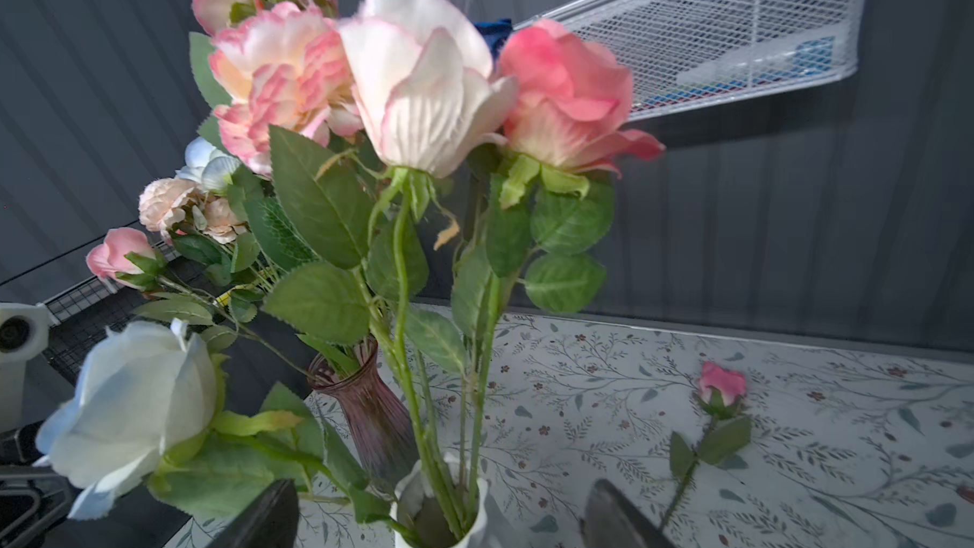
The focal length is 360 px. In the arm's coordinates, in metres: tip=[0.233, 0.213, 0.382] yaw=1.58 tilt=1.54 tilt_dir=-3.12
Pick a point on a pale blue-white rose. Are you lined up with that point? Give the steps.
Pale blue-white rose: pixel (142, 403)
Where the gripper would land if it went straight down: below the image
Gap right in the image ≈ -0.116 m
Gap up in the image ≈ 0.049 m
Image right, in the arm's axes = (cos(yaw), sin(yaw)) = (cos(1.58), sin(1.58)) = (-0.009, 1.000)
Image up, in the arm's axes = (-sin(yaw), cos(yaw)) = (-1.000, -0.009)
Move = gap right × image right + gap up × image up = -0.116 × (-0.009, 1.000) + 0.049 × (-1.000, -0.009) = (-0.048, -0.116) m
Target = tip + move = (0.233, 0.213) + (-0.048, -0.116) = (0.185, 0.097) m
Distance to move = √((-0.048)² + (-0.116)²) = 0.126 m
Lined up (within 0.02 m)? 0.126 ≥ 0.02, so no
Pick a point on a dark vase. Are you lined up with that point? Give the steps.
Dark vase: pixel (375, 412)
Where the gripper would land if it went straight down: below the image
Gap right in the image ≈ -0.159 m
Gap up in the image ≈ 0.287 m
Image right, in the arm's axes = (cos(yaw), sin(yaw)) = (cos(1.58), sin(1.58)) = (-0.009, 1.000)
Image up, in the arm's axes = (-sin(yaw), cos(yaw)) = (-1.000, -0.009)
Move = gap right × image right + gap up × image up = -0.159 × (-0.009, 1.000) + 0.287 × (-1.000, -0.009) = (-0.286, -0.162) m
Target = tip + move = (0.233, 0.213) + (-0.286, -0.162) = (-0.053, 0.051) m
Distance to move = √((-0.286)² + (-0.162)²) = 0.329 m
Lined up (within 0.02 m)? 0.329 ≥ 0.02, so no
